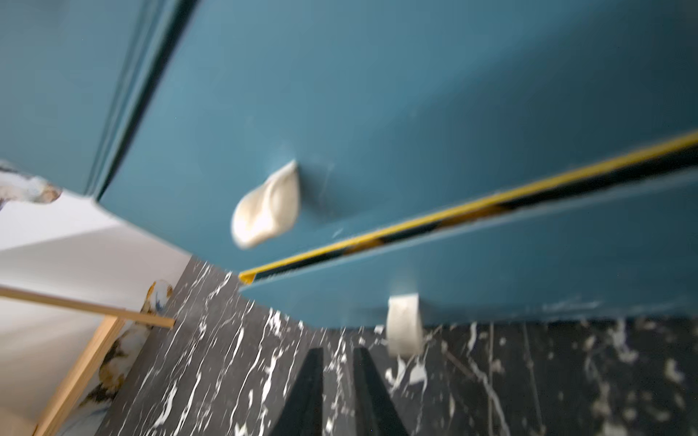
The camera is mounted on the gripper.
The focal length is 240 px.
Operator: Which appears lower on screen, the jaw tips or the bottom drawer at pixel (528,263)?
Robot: In the picture, the jaw tips appear lower than the bottom drawer at pixel (528,263).
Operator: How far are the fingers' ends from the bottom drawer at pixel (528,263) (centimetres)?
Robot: Close to 7.3 centimetres.
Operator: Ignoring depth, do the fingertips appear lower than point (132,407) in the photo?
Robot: No.
